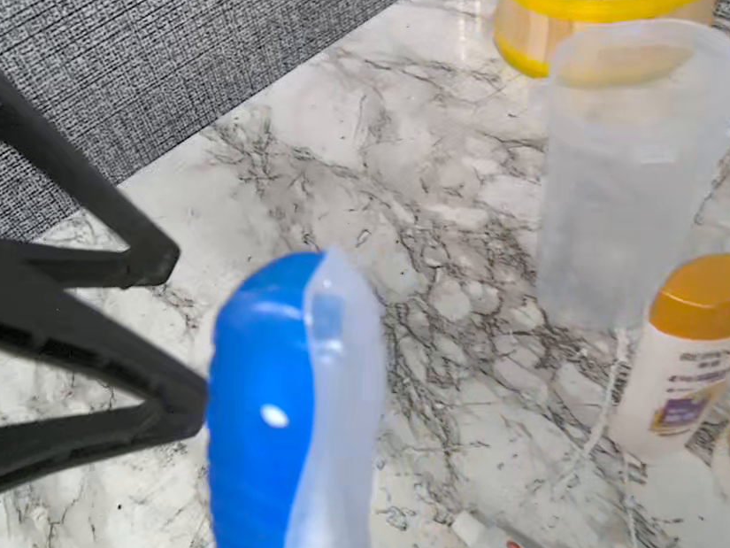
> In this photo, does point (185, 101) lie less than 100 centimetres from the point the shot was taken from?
Yes
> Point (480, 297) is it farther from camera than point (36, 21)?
No
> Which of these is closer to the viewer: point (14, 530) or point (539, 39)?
Point (14, 530) is closer.
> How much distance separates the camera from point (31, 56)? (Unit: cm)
48.0 centimetres or so.
